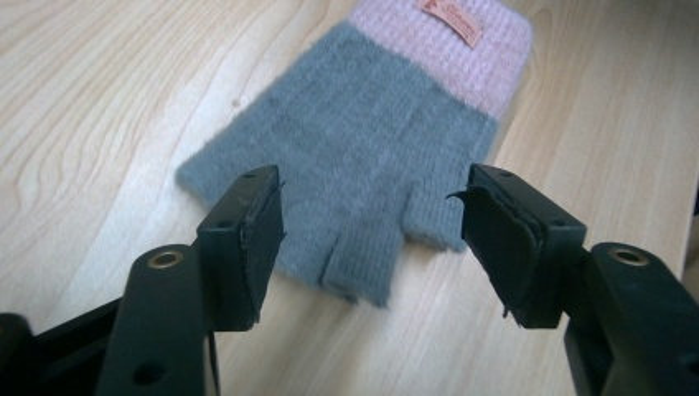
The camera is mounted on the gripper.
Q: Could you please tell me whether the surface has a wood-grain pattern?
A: Yes, it does.
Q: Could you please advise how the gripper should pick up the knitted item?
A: Pinch the fabric gently, without snagging it.
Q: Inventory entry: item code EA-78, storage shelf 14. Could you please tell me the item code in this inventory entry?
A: EA-78.
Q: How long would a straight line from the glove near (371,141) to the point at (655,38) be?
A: Measured in 3D, the distance from the glove near (371,141) to the point at (655,38) is 8.6 in.
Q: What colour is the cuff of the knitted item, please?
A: Pink.
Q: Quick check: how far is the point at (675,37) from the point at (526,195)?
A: The point at (675,37) and the point at (526,195) are 10.2 in apart.
